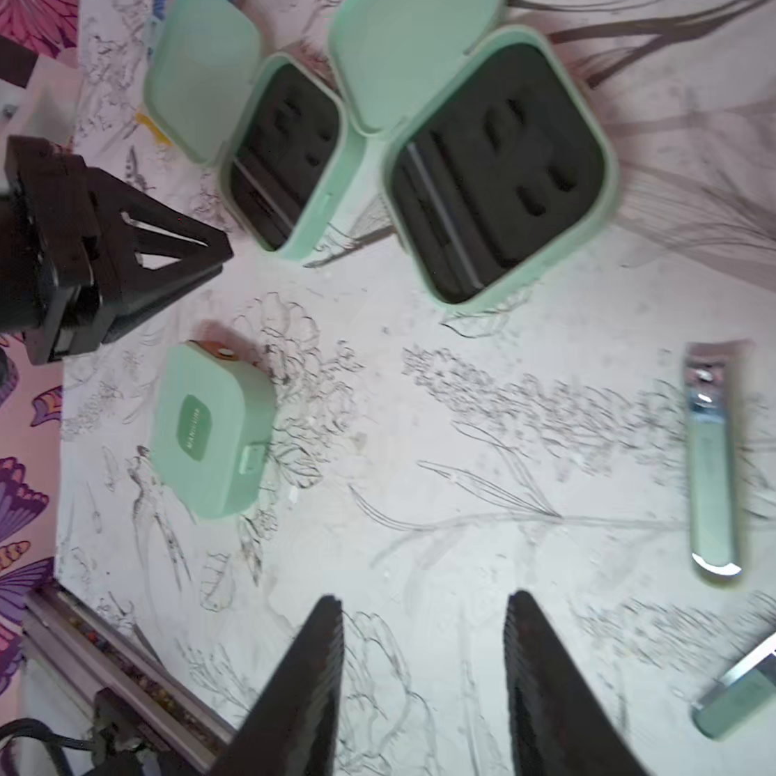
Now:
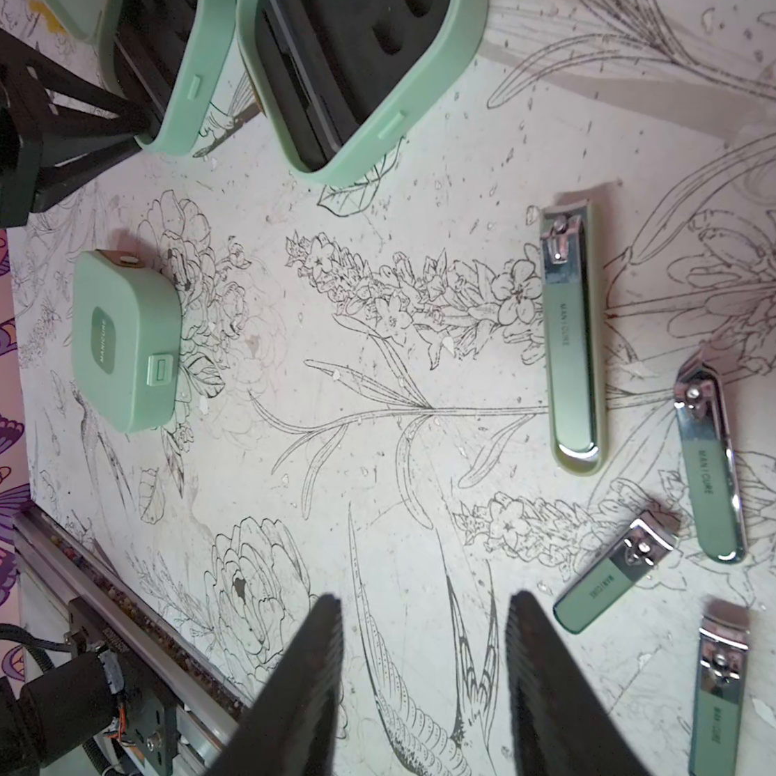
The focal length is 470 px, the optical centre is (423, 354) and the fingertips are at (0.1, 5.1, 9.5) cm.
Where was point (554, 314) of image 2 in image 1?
[698, 446]
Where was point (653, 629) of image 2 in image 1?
out of view
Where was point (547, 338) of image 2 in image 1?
[688, 464]
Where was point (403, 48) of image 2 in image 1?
[547, 213]
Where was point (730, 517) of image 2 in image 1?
out of view
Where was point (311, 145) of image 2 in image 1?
[446, 278]
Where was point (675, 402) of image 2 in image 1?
out of view
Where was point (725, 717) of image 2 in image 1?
out of view
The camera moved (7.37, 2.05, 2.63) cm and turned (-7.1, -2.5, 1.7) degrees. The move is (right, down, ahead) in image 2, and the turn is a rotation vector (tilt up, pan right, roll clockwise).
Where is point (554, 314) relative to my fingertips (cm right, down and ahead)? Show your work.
In image 1: (698, 446)
Lens distortion: small
Without the rotation = (698, 446) rotated by (7.1, 2.5, -1.7) degrees = (724, 380)
Parallax in x = 724 - 554 = 170 px
Pixels from centre = 724 - 423 = 301 px
Depth = (focal length × move right - pixels from centre × move ahead) / parallax = (470 × 7.37 - 301 × 2.63) / 170 = (3463.9 - 791.63) / 170 = 2672.27 / 170 = 15.7 cm
Right of the camera = (x - centre x) × depth / focal length = (554 - 423) × 15.7 / 470 = 4.4 cm
Down from the camera = (y - centre y) × depth / focal length = (314 - 354) × 15.7 / 470 = -1.3 cm
From the fingertips = (right, down, depth) - fingertips = (4.4, -1.3, 15.7) - (0.1, 5.1, 9.5) = (4.3, -6.4, 6.2) cm
Between the fingers? no
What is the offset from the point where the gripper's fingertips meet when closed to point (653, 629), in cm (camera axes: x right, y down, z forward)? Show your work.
In image 1: out of view, so can't triangulate
Estimated depth ≈ 15.9 cm
Right of the camera ≈ 7.8 cm
Down from the camera ≈ 8.7 cm
From the fingertips = (right, down, depth) - fingertips = (7.8, 8.7, 15.9) - (0.1, 5.1, 9.5) = (7.7, 3.6, 6.4) cm
Between the fingers? no
